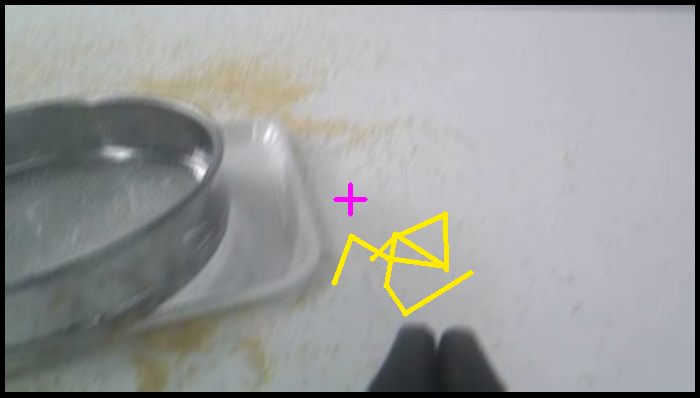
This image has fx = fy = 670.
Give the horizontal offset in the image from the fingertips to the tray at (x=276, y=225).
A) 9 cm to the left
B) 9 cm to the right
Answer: A)
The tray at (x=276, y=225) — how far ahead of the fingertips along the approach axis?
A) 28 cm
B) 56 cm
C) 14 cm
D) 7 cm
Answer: A)
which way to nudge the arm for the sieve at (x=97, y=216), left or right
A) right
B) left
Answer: B)
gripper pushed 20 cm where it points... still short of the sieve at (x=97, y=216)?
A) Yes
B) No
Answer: A)
